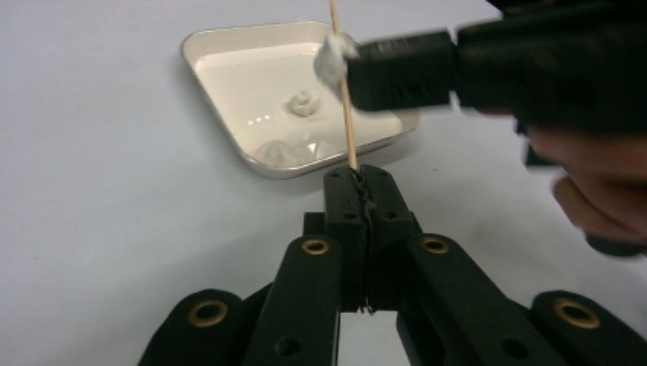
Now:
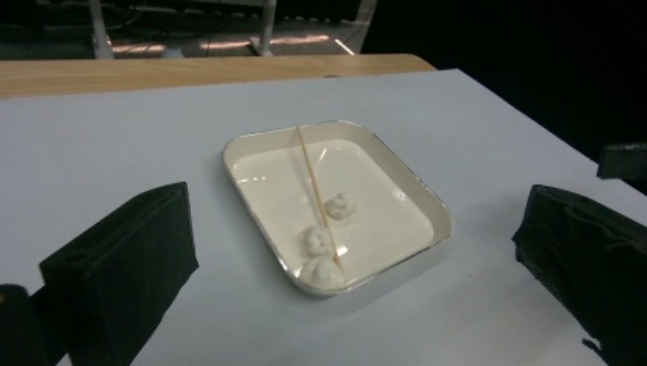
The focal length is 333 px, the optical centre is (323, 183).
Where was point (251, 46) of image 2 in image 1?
out of view
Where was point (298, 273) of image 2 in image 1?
[255, 159]
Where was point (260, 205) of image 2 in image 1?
[221, 99]
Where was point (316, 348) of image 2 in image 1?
[268, 221]
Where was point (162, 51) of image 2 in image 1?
out of view
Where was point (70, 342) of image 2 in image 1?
on the gripper
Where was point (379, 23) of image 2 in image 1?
out of view
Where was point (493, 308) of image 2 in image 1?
[454, 198]
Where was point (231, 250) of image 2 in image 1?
[188, 137]
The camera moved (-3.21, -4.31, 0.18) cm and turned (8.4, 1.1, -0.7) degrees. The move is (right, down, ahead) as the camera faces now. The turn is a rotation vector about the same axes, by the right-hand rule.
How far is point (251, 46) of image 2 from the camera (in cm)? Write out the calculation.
In image 1: out of view, so can't triangulate
Depth by eye ≈ 184.0 cm
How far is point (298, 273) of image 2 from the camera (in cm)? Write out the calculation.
In image 1: (255, 159)
Lens distortion: small
With the camera's turn undone = (255, 159) rotated by (-8.4, -1.1, 0.7) degrees = (248, 207)
Disparity in y = 207 − 273 = -66 px
Pixels from centre = 207 − 183 = 24 px
Depth = (focal length × move down − pixels from centre × move ahead) ÷ disparity = (333 × (-4.31) − 24 × 0.18) ÷ (-66) = (-1435.23 − 4.32) ÷ (-66) = -1439.55 ÷ (-66) = 21.8 cm
